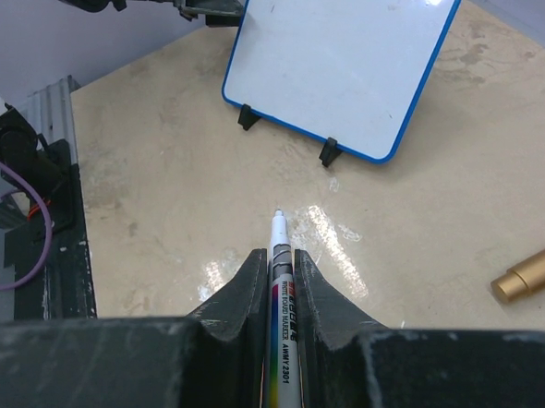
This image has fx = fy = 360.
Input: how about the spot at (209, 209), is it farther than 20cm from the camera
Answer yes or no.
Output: yes
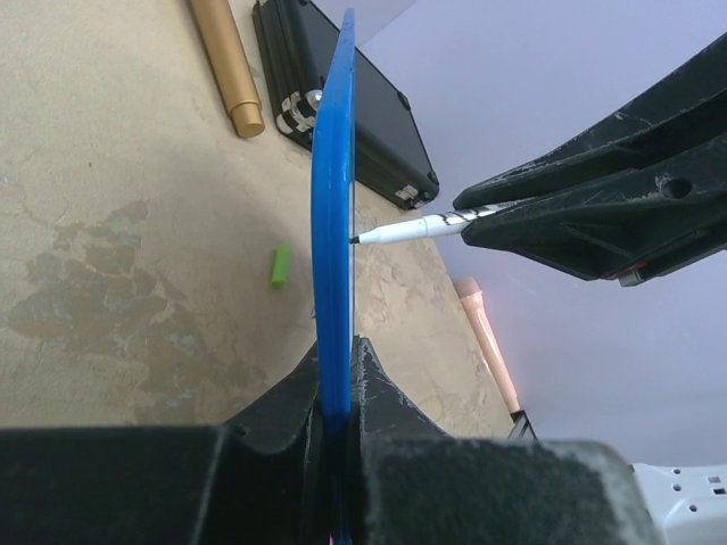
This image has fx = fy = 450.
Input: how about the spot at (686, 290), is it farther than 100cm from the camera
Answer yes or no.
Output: no
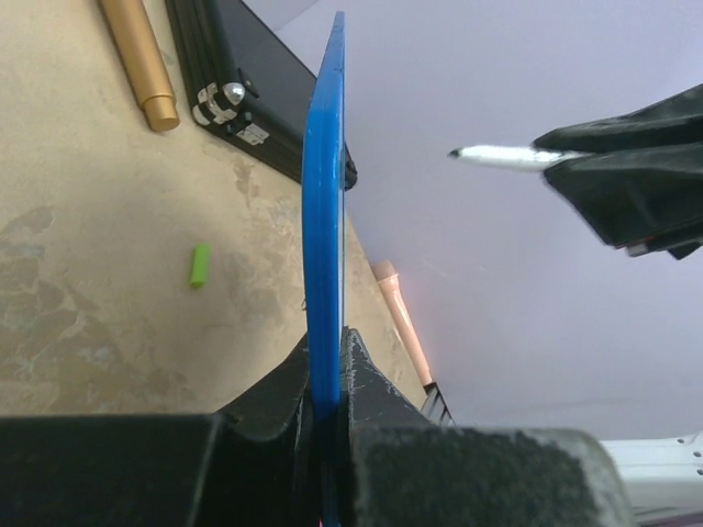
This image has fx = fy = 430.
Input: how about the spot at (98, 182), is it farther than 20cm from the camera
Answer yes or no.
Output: yes
